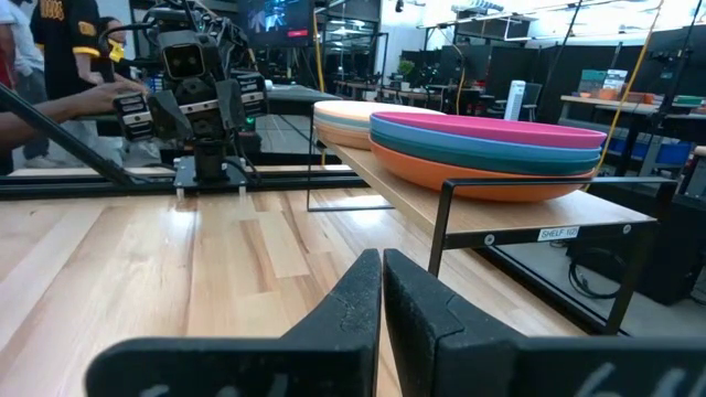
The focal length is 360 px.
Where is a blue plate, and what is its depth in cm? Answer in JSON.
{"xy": [493, 149], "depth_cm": 24.5}
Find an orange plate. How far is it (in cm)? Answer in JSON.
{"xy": [425, 172], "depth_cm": 27.5}
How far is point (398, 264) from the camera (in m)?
0.093
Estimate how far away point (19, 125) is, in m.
0.557
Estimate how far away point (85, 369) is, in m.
0.281
